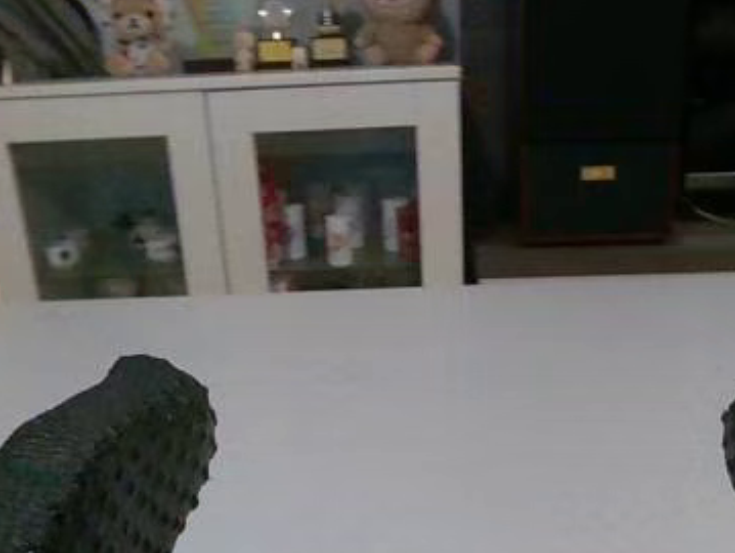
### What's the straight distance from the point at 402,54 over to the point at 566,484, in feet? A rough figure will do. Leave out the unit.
3

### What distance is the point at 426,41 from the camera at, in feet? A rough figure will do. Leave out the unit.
4

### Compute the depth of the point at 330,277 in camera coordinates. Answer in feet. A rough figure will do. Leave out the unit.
4

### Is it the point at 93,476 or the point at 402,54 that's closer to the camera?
point at 93,476

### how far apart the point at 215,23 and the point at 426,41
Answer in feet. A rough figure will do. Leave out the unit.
1

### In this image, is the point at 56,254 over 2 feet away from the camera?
yes

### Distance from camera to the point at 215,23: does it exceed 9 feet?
no

